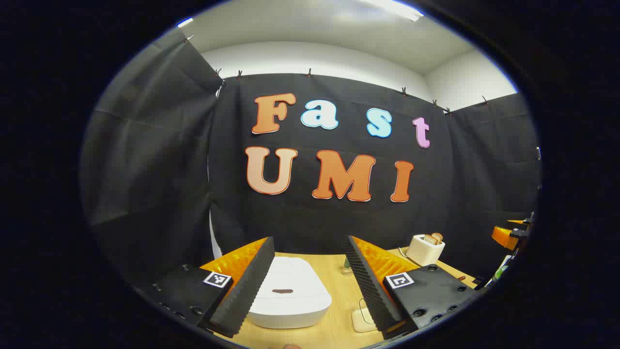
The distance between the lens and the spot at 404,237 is 88.4 cm.
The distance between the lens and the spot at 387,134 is 91.6 cm.
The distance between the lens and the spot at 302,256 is 74.9 cm.
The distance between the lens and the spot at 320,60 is 96.3 cm.
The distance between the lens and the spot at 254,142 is 92.0 cm.
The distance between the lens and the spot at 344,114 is 92.9 cm.
